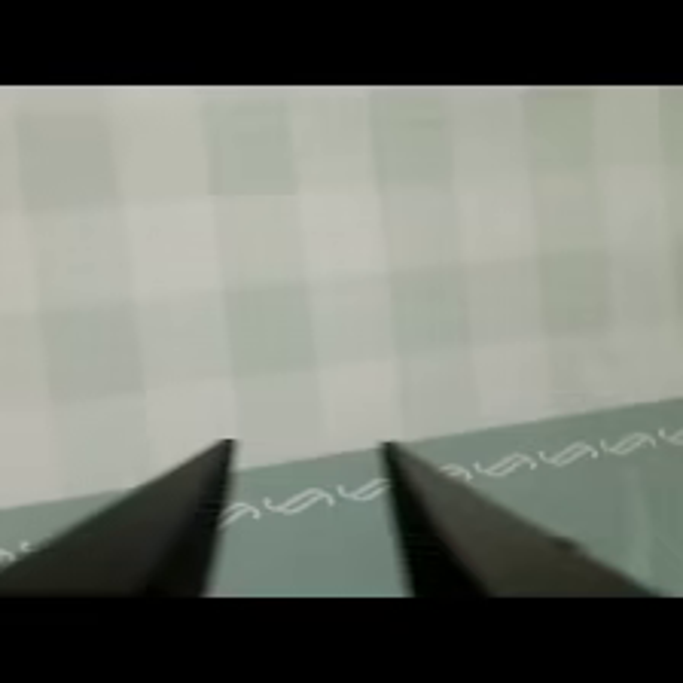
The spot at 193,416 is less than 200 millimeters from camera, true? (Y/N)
N.
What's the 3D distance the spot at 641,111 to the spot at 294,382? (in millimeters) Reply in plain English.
Around 225 millimeters, point to point.
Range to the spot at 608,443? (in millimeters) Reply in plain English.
Estimated at 371 millimeters.
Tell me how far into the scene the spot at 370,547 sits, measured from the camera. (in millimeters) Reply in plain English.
Roughly 342 millimeters from the viewpoint.
